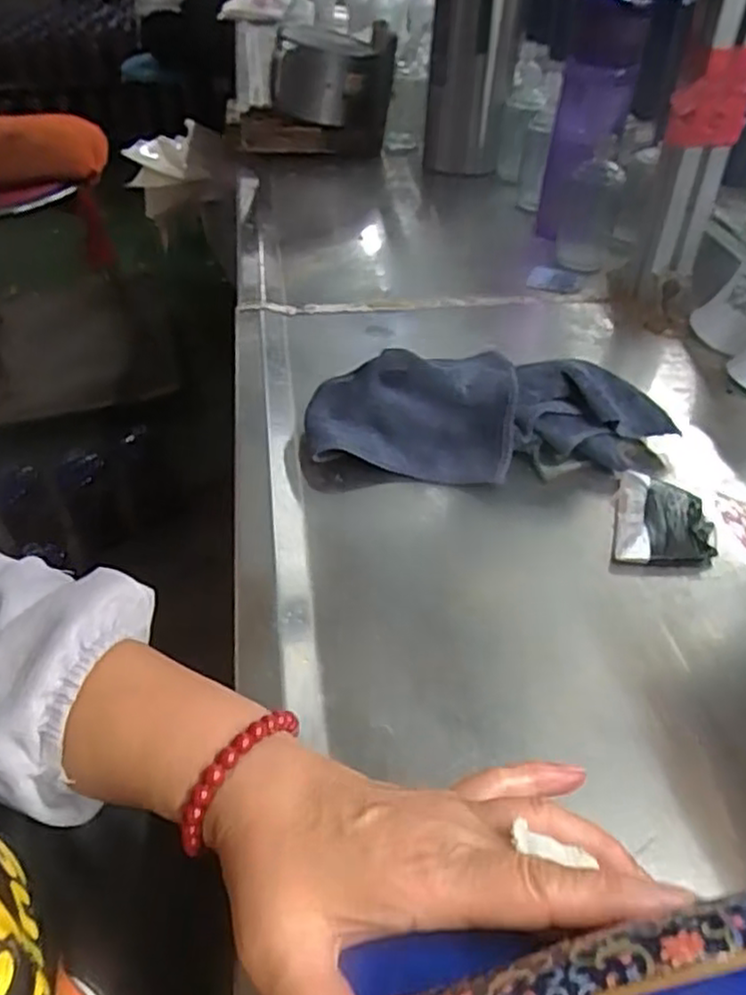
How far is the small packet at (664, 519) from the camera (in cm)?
46.1
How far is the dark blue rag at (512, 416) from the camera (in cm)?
50.5
